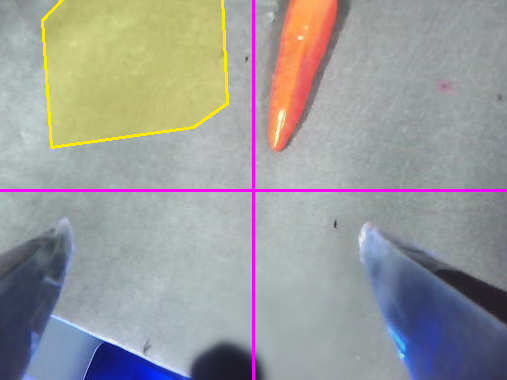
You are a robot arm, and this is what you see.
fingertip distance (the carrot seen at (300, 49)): 23 cm.
